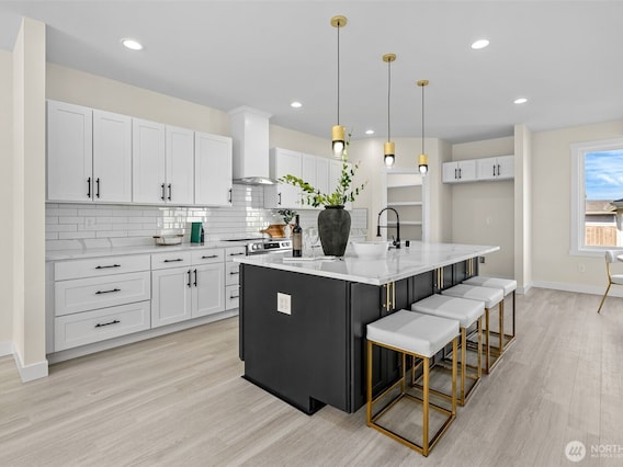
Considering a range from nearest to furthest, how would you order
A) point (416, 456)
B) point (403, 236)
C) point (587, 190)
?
point (416, 456), point (587, 190), point (403, 236)

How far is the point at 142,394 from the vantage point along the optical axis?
2.39m

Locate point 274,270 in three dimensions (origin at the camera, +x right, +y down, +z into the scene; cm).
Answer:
(-25, 25, 235)

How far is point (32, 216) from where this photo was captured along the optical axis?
2.64 meters

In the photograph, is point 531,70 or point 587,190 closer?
point 531,70

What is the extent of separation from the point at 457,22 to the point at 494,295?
2.16 metres

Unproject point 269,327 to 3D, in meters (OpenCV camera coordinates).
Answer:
(-0.30, 0.66, 2.41)

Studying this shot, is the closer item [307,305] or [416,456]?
[416,456]

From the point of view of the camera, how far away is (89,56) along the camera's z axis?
10.4 ft

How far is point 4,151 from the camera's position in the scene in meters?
3.07

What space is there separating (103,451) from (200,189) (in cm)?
291

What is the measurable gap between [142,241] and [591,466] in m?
4.18

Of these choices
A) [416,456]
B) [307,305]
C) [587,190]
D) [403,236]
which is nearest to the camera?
[416,456]

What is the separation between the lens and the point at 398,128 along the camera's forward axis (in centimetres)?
566

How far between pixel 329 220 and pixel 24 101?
2480 mm

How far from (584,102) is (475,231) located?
110 inches

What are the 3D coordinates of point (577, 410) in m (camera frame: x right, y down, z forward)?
(1.68, 1.12, 2.14)

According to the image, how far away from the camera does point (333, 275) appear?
72.9 inches

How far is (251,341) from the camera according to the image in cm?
256

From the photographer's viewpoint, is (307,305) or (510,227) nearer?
(307,305)

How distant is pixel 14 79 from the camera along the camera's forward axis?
3.03 metres

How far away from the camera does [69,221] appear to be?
344 centimetres

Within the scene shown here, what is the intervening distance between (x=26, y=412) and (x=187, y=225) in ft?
8.28
